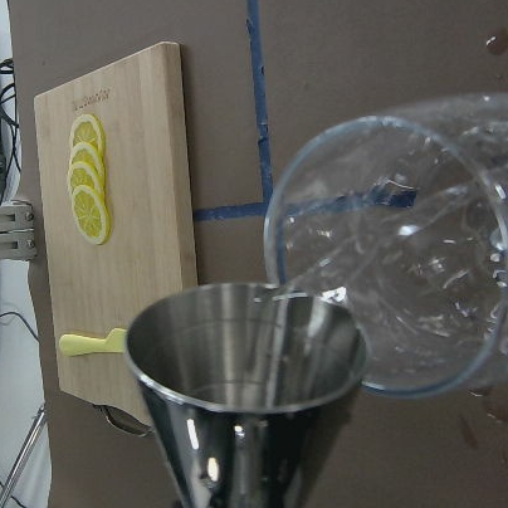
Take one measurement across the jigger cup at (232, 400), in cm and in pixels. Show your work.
Physical size ≈ 5.6 cm
Edges: (145, 400), (352, 400)
Size in the image = 352 − 145 = 207 px
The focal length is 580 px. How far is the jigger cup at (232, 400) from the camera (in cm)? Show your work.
Depth = focal length × physical size ÷ size in the image = 580 × 5.6 ÷ 207 = 15.7 cm
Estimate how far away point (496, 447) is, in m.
0.309
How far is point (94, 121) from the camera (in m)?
0.550
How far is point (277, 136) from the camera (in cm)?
40.6
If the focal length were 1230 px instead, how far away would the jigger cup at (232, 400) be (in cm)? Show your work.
Depth = focal length × physical size ÷ size in the image = 1230 × 5.6 ÷ 207 = 33.3 cm
